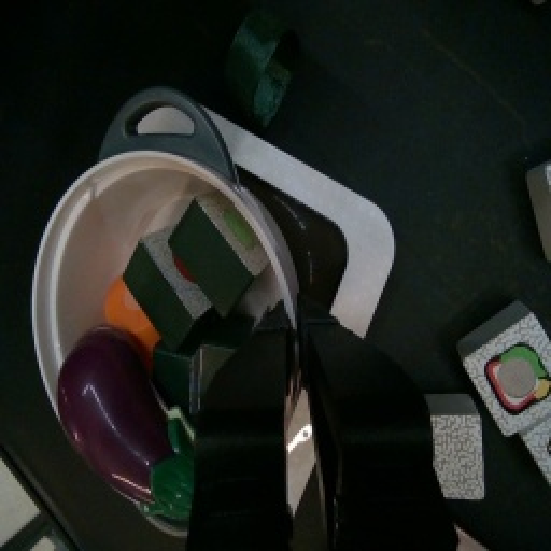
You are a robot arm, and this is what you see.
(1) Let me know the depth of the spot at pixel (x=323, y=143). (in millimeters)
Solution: Around 208 mm.
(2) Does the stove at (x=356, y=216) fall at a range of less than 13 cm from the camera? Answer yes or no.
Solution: No.
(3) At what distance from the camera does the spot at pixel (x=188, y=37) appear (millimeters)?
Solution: Around 226 mm.
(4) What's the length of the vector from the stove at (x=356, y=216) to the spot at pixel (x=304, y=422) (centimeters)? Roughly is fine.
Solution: Around 9 cm.
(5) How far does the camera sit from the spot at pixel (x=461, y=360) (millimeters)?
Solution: Around 181 mm.
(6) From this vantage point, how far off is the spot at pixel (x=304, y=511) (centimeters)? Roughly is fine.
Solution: Around 23 cm.
